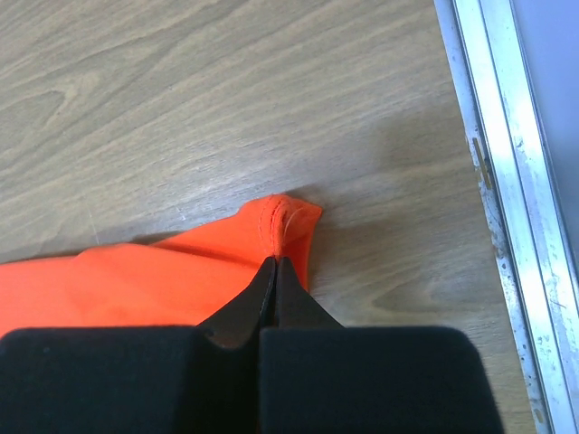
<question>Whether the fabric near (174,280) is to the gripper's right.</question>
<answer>No</answer>
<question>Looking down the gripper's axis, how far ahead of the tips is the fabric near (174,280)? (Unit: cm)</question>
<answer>2.1</answer>
